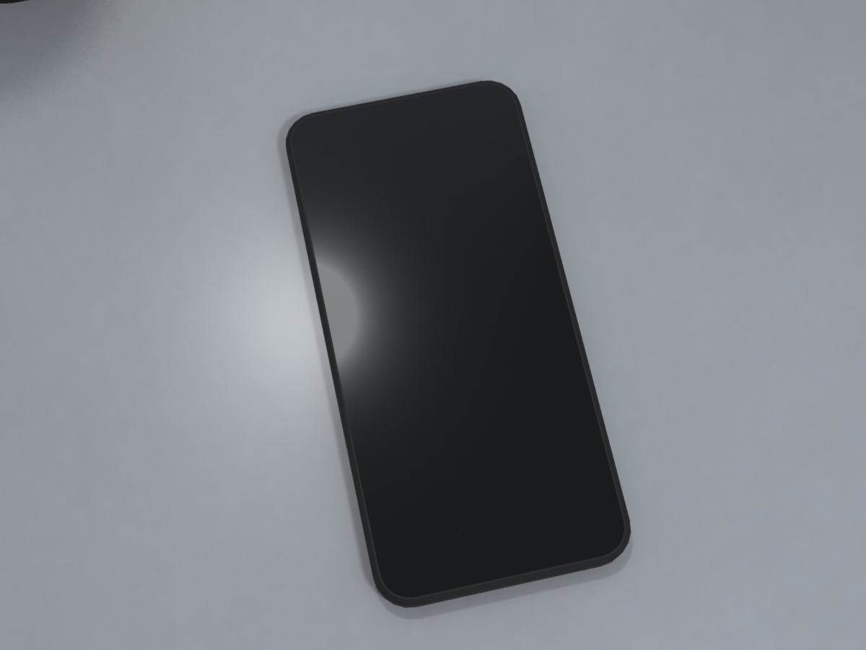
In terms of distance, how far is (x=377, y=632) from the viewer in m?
0.358

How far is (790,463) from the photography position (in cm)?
37.4

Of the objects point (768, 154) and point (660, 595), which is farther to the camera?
point (768, 154)

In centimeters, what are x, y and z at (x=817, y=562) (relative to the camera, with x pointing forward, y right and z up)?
(36.6, 10.5, -6.4)

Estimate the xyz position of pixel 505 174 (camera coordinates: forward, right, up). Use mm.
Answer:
(390, 21, 44)

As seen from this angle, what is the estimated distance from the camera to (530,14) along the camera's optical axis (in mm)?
415

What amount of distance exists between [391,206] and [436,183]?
0.015 meters

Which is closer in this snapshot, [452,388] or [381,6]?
[452,388]

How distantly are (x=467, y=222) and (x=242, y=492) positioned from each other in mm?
99

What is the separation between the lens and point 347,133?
15.47 inches

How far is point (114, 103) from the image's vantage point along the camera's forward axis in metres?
0.404

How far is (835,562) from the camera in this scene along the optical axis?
14.40 inches

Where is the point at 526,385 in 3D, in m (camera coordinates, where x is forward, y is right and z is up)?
(0.371, 0.026, -0.017)

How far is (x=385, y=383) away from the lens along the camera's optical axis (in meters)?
0.370

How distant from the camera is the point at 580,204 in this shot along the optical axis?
0.396m

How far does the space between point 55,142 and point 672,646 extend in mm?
228

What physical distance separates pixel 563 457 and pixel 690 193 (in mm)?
91

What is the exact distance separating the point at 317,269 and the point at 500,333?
0.055 metres

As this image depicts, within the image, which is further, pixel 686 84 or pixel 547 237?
pixel 686 84

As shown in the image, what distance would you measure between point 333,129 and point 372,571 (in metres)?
0.128

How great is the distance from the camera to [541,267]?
0.381m
